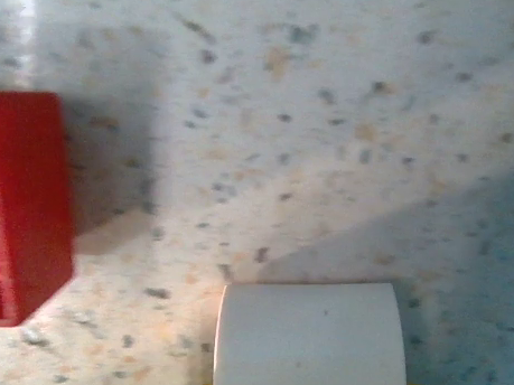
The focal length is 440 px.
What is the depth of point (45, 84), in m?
0.072
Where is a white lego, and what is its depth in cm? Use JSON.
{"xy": [309, 358], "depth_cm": 7.2}
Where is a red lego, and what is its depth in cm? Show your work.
Position in the image: (1, 207)
Edge pixels: (10, 92), (10, 326)
Span in the image = 326 − 92 = 234 px
True span ≈ 3.2 cm
Distance = focal length × true span / span in the image = 440 × 3.2 / 234 = 6.0 cm
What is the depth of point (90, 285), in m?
0.084
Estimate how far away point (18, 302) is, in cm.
6.1
